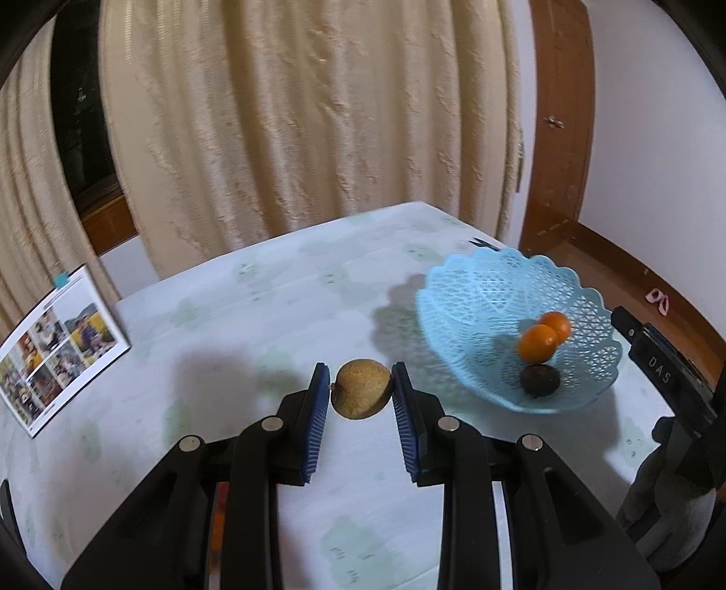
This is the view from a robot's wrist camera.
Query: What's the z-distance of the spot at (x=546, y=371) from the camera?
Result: The camera sees the spot at (x=546, y=371) at a depth of 196 mm.
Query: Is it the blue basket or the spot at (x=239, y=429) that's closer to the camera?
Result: Of the two, the blue basket and the spot at (x=239, y=429), the one nearest the camera is the spot at (x=239, y=429).
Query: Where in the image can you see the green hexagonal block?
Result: I don't see a green hexagonal block.
